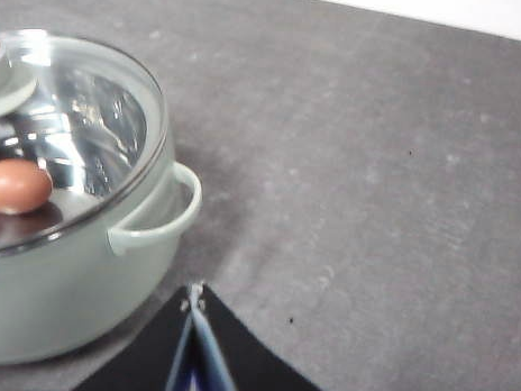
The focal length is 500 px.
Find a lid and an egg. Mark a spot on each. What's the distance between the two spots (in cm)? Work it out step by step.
Lid: pixel (64, 103), depth ≈ 42.7 cm
Egg: pixel (11, 185), depth ≈ 38.7 cm
Difference across the image ≈ 7.6 cm
Depth difference = 42.7 − 38.7 = 4.0 cm
Straight-line distance = √(difference across the image² + depth difference²) = √(7.6² + 4.0²) = 8.6 cm
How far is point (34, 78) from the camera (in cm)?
33.6
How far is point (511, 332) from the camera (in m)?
0.376
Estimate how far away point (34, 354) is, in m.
0.339
